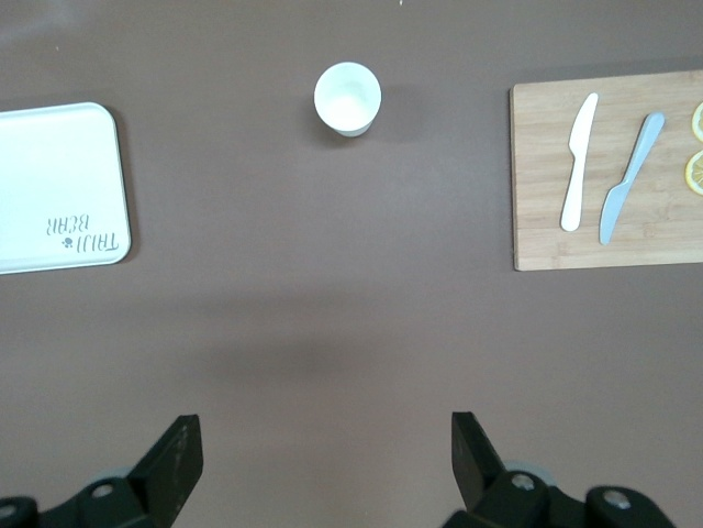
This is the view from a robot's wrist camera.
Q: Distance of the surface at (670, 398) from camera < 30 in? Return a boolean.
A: true
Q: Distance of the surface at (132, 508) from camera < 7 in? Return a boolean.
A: true
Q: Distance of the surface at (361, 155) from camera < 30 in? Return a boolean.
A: true
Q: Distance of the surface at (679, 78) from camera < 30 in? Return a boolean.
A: true
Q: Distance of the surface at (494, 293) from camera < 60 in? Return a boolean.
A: true
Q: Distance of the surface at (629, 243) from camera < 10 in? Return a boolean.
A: false
